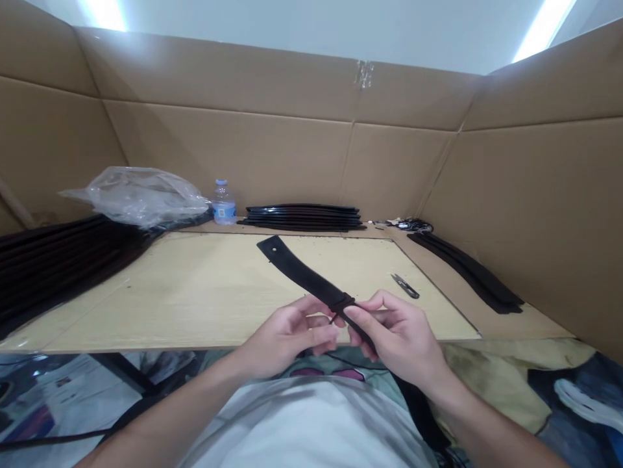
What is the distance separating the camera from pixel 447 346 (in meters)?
0.562

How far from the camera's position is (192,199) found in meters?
0.585

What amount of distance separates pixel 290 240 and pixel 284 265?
0.444 metres

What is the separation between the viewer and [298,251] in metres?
0.596

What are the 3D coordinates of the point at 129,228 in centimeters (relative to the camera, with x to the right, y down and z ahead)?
(-49.7, -2.0, 57.4)

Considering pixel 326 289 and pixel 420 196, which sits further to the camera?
pixel 420 196

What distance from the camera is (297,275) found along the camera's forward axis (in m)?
0.220

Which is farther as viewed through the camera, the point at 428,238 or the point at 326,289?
the point at 428,238

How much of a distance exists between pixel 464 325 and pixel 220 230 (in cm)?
70.6

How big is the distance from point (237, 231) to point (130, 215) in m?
0.270

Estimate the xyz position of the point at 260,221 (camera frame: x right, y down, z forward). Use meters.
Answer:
(-0.179, -0.059, 0.729)

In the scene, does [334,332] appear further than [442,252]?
No

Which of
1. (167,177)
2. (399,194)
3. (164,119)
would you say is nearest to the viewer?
(167,177)

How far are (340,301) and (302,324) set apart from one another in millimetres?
76

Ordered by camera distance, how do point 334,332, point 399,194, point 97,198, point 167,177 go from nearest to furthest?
point 334,332 → point 97,198 → point 167,177 → point 399,194

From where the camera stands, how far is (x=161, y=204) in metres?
0.613

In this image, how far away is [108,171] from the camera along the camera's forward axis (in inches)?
19.06

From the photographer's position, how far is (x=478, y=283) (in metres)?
0.482

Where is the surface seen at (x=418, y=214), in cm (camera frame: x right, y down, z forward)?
(44.3, -10.9, 83.9)

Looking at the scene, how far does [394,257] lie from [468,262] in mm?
209

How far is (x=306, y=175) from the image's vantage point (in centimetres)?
73.7

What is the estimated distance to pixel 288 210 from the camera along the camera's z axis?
0.745m

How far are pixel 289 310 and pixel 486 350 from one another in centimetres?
52.9
